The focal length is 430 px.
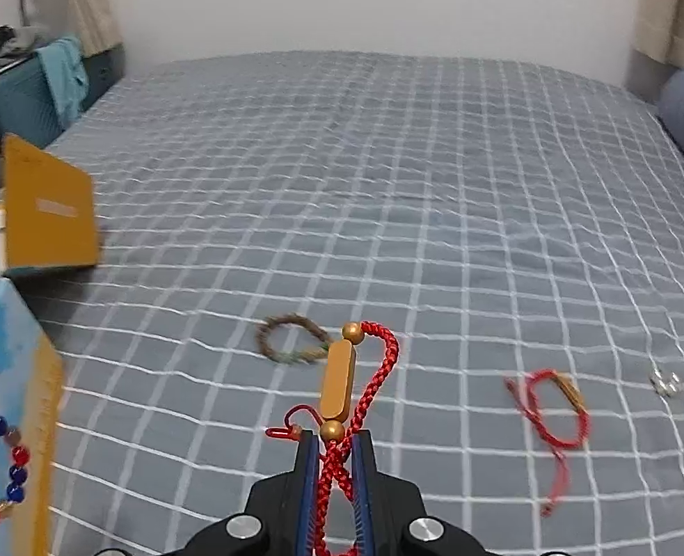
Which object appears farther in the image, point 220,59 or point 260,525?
point 220,59

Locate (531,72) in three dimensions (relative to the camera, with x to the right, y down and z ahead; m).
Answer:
(0.452, -0.515, 0.883)

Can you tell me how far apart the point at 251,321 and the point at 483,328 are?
20.9 cm

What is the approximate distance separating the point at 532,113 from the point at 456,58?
0.950 ft

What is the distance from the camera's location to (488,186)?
1.914 ft

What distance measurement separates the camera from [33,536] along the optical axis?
0.203 m

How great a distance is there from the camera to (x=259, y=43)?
1033 mm

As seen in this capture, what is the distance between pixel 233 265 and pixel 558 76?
0.913 metres

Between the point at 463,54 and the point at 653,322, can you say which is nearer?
the point at 653,322

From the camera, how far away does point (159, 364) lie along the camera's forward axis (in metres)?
0.343

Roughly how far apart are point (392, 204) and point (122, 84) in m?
0.973

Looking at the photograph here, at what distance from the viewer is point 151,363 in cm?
34.3

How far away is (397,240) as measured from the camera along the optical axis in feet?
1.571

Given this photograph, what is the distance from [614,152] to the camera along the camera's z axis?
26.98 inches

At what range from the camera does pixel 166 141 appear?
772 millimetres

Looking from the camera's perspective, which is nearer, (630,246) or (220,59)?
(630,246)

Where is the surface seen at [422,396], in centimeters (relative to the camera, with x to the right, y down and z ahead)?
(6.1, 8.8, 31.1)

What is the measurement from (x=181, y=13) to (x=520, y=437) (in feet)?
4.173

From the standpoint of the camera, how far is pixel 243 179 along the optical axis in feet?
2.035

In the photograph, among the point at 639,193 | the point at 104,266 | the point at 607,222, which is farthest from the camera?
the point at 639,193

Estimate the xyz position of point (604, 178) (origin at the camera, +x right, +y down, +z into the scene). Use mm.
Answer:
(437, -183, 613)

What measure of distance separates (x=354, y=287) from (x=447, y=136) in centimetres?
42.5

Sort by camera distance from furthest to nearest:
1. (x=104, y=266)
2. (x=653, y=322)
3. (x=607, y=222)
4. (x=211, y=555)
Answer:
(x=607, y=222) > (x=104, y=266) > (x=653, y=322) > (x=211, y=555)
